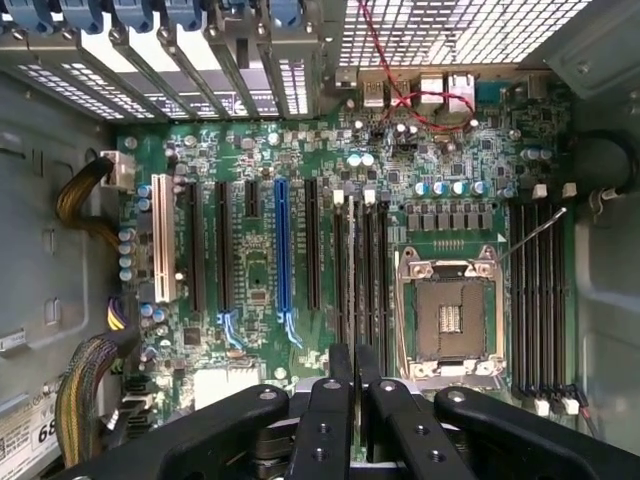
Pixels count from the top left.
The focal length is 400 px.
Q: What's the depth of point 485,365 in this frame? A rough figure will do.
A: about 11 inches
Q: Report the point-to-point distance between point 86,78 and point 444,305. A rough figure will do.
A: about 10 inches
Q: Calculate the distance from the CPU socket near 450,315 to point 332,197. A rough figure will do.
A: about 5 inches
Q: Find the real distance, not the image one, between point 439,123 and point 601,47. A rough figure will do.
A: about 4 inches
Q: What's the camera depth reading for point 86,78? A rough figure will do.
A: about 8 inches
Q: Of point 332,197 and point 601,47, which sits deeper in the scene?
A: point 332,197
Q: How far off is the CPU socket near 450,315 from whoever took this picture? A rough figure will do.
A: about 11 inches
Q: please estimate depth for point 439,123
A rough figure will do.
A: about 11 inches
